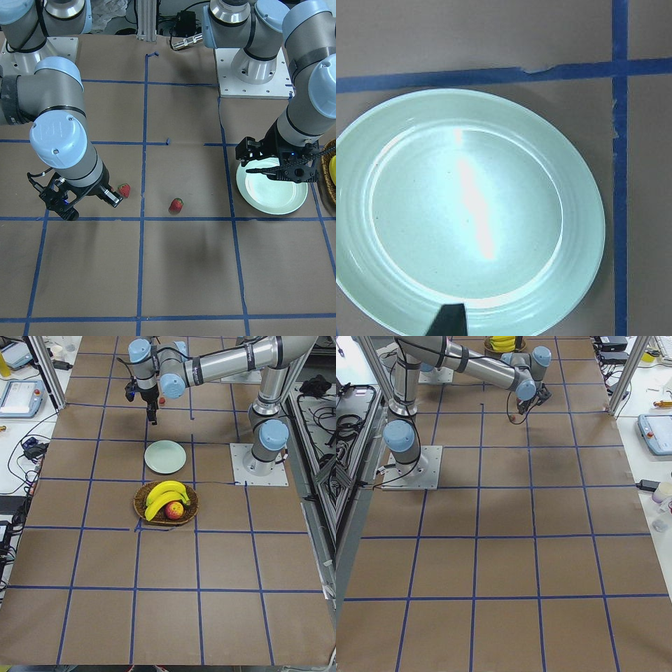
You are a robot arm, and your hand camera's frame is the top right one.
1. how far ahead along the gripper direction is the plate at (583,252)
0.169 m
